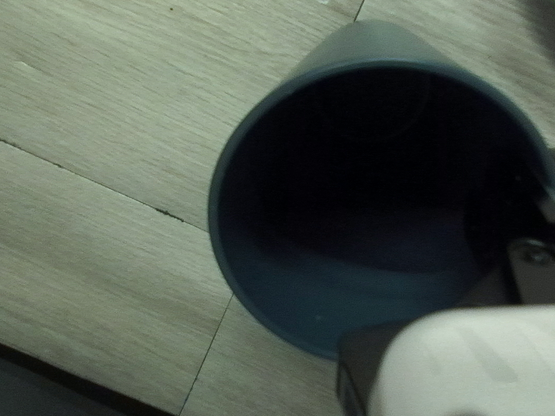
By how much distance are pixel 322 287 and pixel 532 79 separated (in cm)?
16.4

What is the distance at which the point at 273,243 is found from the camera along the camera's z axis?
18.3 cm

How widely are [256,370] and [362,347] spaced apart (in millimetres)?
291

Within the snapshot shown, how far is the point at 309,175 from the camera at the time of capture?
0.24m

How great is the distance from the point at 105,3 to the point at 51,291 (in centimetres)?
20.0

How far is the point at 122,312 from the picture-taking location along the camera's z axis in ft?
1.24

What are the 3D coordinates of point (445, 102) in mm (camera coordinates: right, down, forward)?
(73, -46, 230)

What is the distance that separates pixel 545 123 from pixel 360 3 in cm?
11.2

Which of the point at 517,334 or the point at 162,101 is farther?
the point at 162,101

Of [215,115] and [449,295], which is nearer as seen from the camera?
[449,295]

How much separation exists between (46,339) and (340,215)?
0.28m

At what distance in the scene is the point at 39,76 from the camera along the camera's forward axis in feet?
1.03

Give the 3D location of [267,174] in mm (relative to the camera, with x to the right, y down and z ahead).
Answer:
(-4, -12, 199)

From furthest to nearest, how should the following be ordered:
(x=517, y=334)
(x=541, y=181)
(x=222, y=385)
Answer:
(x=222, y=385)
(x=541, y=181)
(x=517, y=334)

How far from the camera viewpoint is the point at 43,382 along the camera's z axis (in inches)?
18.07

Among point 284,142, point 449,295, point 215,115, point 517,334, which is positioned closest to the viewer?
point 517,334

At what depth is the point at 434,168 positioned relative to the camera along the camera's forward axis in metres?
0.23

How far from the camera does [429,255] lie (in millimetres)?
195

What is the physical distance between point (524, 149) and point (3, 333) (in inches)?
15.57

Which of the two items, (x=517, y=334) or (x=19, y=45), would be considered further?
(x=19, y=45)

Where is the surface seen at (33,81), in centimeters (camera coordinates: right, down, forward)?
(-13.8, -7.2, 31.7)

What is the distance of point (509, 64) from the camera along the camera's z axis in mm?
260

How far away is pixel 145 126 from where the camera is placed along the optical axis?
0.31 meters
